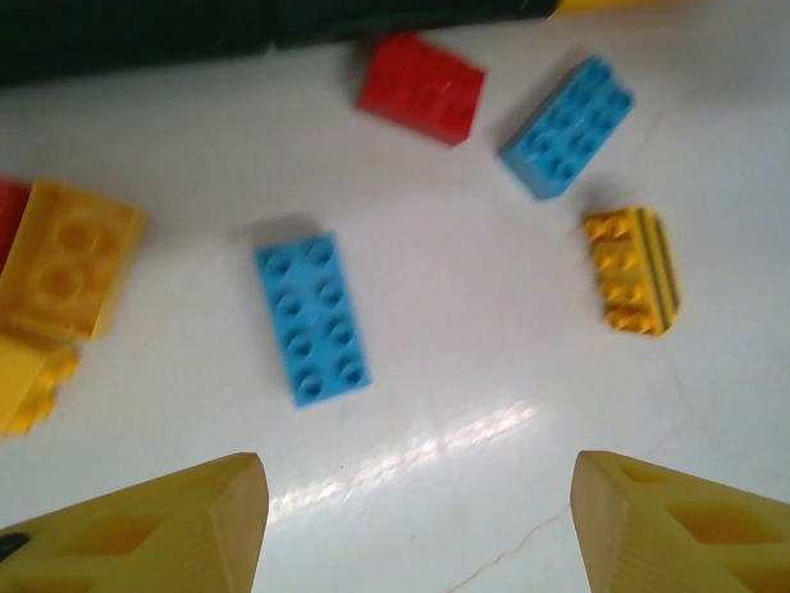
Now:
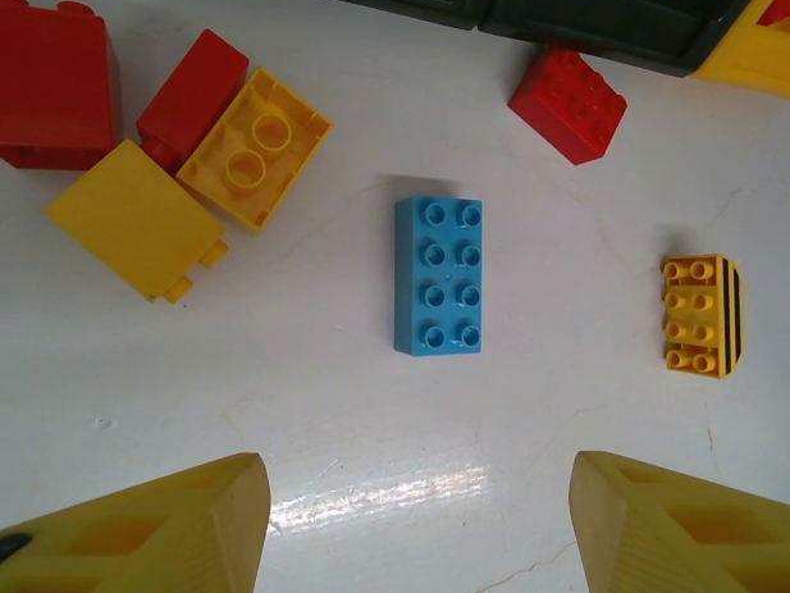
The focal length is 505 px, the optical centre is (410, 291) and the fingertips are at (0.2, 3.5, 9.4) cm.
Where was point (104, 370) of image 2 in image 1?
out of view
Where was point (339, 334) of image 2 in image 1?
[229, 396]
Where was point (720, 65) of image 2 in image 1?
out of view
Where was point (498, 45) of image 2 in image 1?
[322, 51]
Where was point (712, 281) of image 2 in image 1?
[630, 236]
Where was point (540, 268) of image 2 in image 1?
[436, 269]
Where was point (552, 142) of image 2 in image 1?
[417, 132]
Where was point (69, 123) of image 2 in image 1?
out of view
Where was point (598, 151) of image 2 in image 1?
[461, 134]
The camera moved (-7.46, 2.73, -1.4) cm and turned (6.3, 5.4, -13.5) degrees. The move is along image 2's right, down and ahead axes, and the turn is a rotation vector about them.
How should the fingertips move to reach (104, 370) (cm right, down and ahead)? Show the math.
In image 1: out of view, so can't triangulate
Estimated depth ≈ 17.2 cm
Right of the camera ≈ -10.6 cm
Down from the camera ≈ 2.7 cm
From the fingertips = (right, down, depth) - fingertips = (-10.6, 2.7, 17.2) - (0.2, 3.5, 9.4) = (-10.8, -0.8, 7.8) cm
If I closed now, would that point be between the fingertips? no
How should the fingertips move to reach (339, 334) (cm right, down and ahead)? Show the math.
In image 1: (229, 396)
Lens distortion: small
With the camera's turn undone = (229, 396) rotated by (-6.3, -5.4, 13.5) degrees = (140, 406)
Disparity in x = 140 - 339 = -199 px
Pixels from centre = 140 - 410 = -270 px
Depth = (focal length × move right - pixels from centre × move ahead) / disparity = (505 × (-7.46) - (-270) × (-1.4)) / (-199) = (-3767.3 - 378) / (-199) = -4145.3 / (-199) = 20.8 cm
Right of the camera = (x - centre x) × depth / focal length = (339 - 410) × 20.8 / 505 = -2.9 cm
Down from the camera = (y - centre y) × depth / focal length = (334 - 291) × 20.8 / 505 = 1.8 cm
From the fingertips = (right, down, depth) - fingertips = (-2.9, 1.8, 20.8) - (0.2, 3.5, 9.4) = (-3.1, -1.7, 11.4) cm
If I closed now, would that point be between the fingertips? no
